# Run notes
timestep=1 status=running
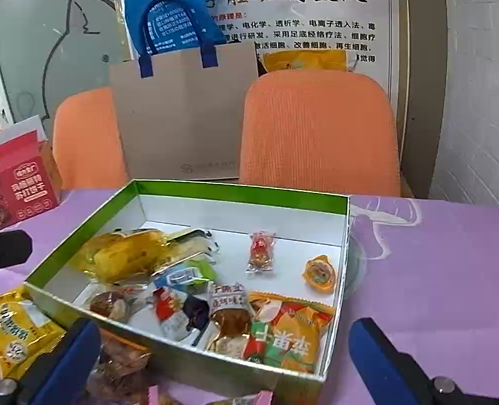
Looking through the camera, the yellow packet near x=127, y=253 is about 27.9 cm away.
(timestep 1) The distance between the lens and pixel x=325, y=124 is 65.3 cm.
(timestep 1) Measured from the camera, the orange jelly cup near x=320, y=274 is 29.0 cm away.
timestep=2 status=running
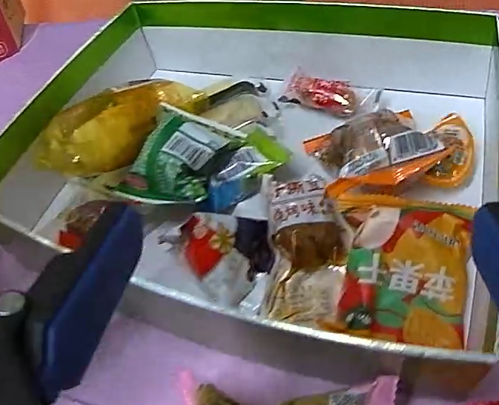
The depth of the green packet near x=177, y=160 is 23.6 cm.
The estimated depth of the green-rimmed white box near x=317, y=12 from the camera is 27.6 cm.
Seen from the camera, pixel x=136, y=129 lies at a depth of 25.6 cm.
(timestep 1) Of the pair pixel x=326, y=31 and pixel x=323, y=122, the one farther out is pixel x=326, y=31.
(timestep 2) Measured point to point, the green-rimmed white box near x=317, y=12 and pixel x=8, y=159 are 22.3 cm apart.
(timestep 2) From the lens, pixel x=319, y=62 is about 30.7 cm away.
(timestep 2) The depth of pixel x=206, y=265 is 22.7 cm.
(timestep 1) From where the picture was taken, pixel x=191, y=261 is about 31.1 cm away.
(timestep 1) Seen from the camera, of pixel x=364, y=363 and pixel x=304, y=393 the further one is pixel x=304, y=393.
